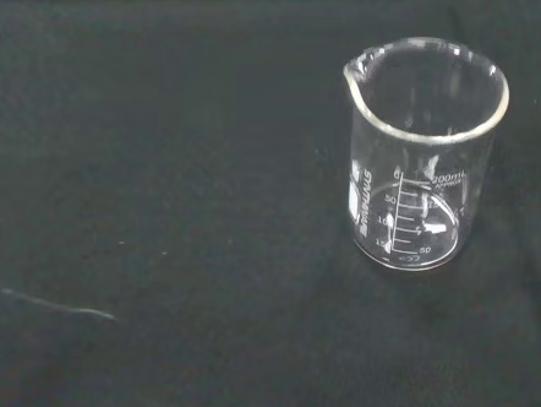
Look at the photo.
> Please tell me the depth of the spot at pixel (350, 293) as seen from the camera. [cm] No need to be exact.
37cm
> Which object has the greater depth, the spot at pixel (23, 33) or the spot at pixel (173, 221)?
the spot at pixel (23, 33)
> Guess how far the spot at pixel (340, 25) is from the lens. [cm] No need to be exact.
50cm
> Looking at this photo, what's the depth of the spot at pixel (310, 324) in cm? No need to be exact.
36cm
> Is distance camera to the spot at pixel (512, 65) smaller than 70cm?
yes
